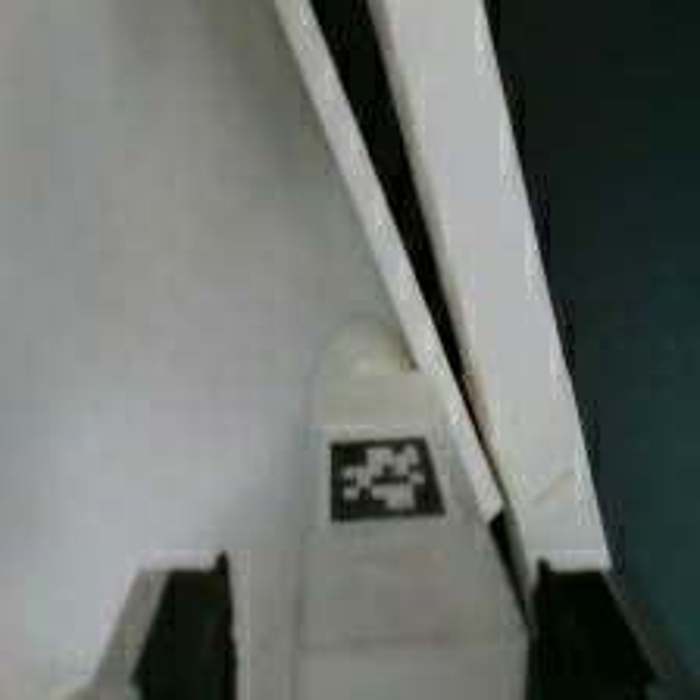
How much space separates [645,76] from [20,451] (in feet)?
0.634

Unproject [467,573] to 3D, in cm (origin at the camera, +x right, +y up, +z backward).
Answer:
(1.6, -1.9, -7.2)

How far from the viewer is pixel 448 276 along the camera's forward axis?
0.121 meters

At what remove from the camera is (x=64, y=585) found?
0.154m

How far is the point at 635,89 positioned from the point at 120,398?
15.9cm

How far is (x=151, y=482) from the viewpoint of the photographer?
0.150 metres

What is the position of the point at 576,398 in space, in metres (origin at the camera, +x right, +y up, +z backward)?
(0.071, -0.010, -0.158)

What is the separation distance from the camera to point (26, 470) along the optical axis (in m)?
0.148

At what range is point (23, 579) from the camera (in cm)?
15.3

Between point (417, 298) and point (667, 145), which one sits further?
point (667, 145)

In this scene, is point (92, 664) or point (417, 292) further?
point (92, 664)

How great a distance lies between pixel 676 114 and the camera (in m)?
0.146

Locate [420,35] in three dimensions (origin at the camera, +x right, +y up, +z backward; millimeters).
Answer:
(15, 39, -110)

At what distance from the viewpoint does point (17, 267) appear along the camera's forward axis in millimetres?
138

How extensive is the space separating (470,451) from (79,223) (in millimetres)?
112

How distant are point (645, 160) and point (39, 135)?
0.565ft

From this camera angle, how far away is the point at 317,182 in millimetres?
139

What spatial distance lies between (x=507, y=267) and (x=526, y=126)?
38 millimetres

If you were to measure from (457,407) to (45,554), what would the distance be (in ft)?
0.417

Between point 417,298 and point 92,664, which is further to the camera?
point 92,664

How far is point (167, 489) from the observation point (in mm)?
151
